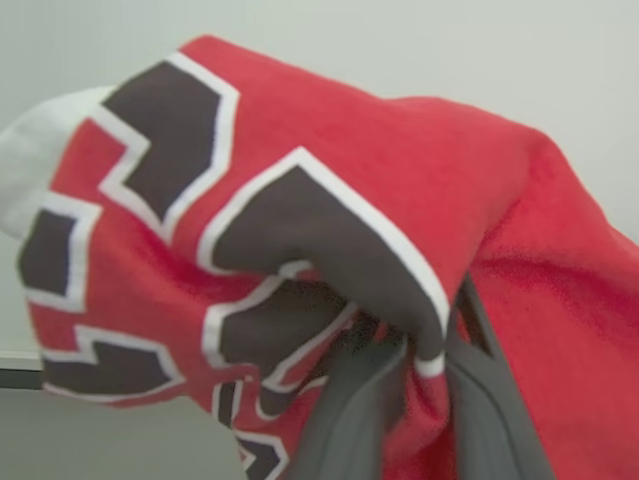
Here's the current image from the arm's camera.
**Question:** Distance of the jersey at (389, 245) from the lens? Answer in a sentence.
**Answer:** The jersey at (389, 245) is at a depth of 7.7 centimetres.

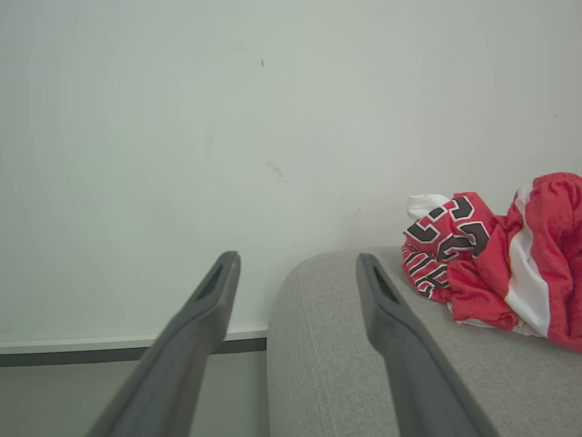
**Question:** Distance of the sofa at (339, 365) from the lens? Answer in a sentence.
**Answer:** The sofa at (339, 365) is at a depth of 26.4 centimetres.

